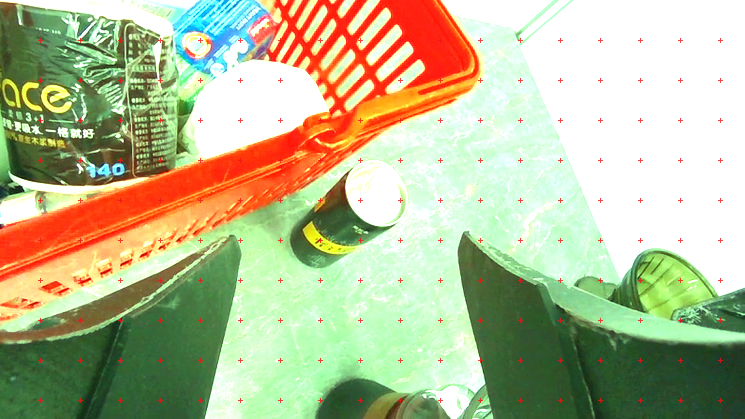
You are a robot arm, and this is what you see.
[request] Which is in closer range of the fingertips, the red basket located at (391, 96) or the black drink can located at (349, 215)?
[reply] red basket
